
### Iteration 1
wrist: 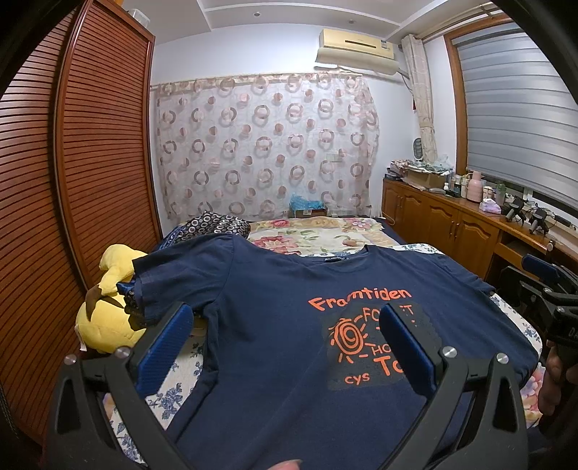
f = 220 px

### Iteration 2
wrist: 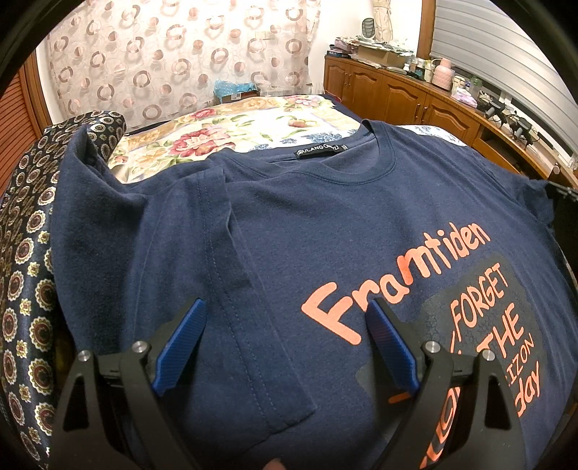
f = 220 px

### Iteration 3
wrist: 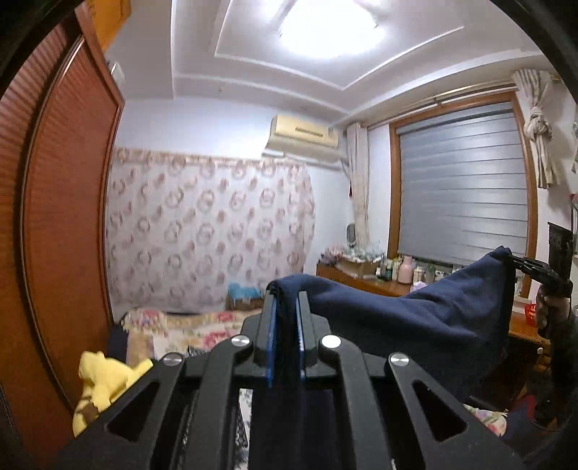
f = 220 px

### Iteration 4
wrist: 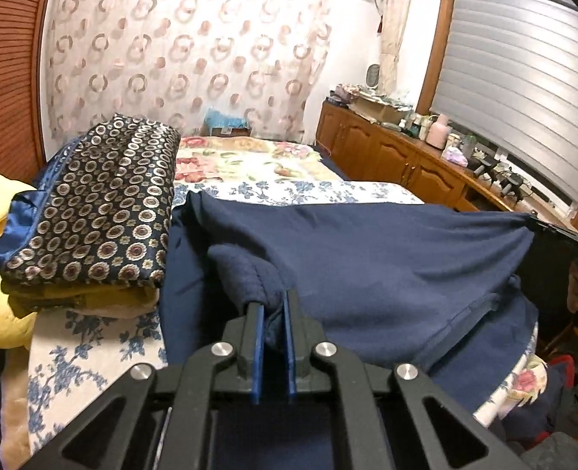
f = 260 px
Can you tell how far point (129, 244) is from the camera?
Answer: ~17 centimeters.
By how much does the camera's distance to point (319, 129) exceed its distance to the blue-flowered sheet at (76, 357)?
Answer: ~219 centimeters.
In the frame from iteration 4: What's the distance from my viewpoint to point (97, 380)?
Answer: ~14 centimeters.
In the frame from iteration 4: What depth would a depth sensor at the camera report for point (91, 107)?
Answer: ~138 centimeters.
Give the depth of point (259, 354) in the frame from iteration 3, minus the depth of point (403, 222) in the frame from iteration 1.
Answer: -188 centimeters.
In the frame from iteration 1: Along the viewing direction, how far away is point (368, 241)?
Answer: ~127 centimeters.
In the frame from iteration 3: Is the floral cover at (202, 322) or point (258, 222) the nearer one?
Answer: The floral cover at (202, 322).
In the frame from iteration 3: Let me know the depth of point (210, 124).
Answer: ~200 centimeters.
